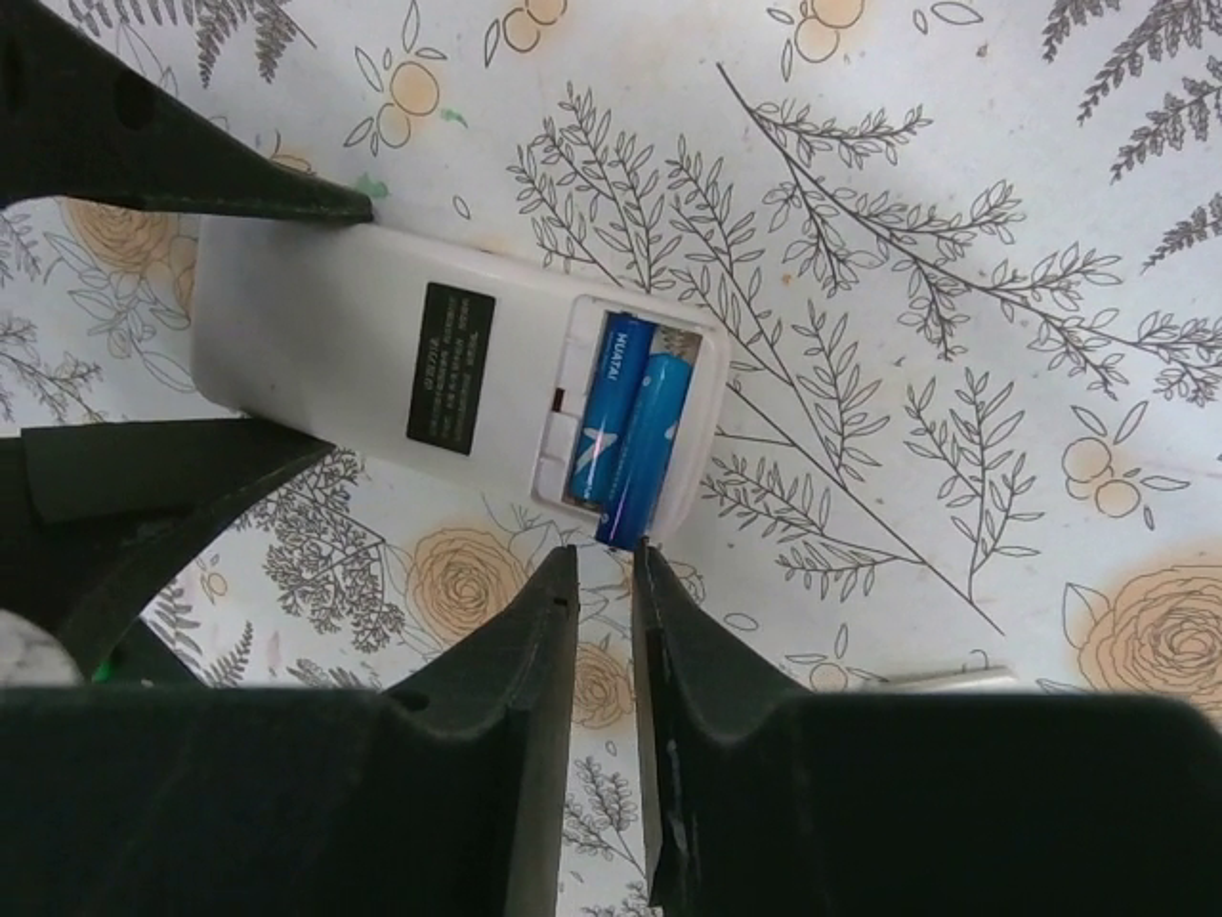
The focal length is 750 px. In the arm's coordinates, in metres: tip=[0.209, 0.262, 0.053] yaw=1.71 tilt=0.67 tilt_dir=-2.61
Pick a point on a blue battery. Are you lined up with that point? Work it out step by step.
Blue battery: at (625, 339)
Going straight down, the gripper lands at: (627, 535)
Gap right in the image ~ -0.003 m
Gap up in the image ~ 0.042 m
Image right, in the arm's axes = (cos(yaw), sin(yaw)) = (cos(1.71), sin(1.71)) = (-0.139, 0.990)
Image up, in the arm's axes = (-sin(yaw), cos(yaw)) = (-0.990, -0.139)
Move = gap right * image right + gap up * image up = -0.003 * (-0.139, 0.990) + 0.042 * (-0.990, -0.139) = (-0.041, -0.009) m
Target = tip + move = (0.209, 0.262) + (-0.041, -0.009) = (0.168, 0.253) m
Length of the move = sqrt((-0.041)**2 + (-0.009)**2) = 0.042 m
Lined up (within 0.02 m)? 0.042 >= 0.02, so no
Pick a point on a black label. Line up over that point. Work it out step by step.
Black label: at (455, 329)
Going straight down, the gripper lands at: (627, 535)
Gap right in the image ~ -0.041 m
Gap up in the image ~ 0.043 m
Image right, in the arm's axes = (cos(yaw), sin(yaw)) = (cos(1.71), sin(1.71)) = (-0.139, 0.990)
Image up, in the arm's axes = (-sin(yaw), cos(yaw)) = (-0.990, -0.139)
Move = gap right * image right + gap up * image up = -0.041 * (-0.139, 0.990) + 0.043 * (-0.990, -0.139) = (-0.037, -0.047) m
Target = tip + move = (0.209, 0.262) + (-0.037, -0.047) = (0.172, 0.215) m
Length of the move = sqrt((-0.037)**2 + (-0.047)**2) = 0.060 m
Lined up before moving (within 0.02 m)? 0.060 >= 0.02, so no
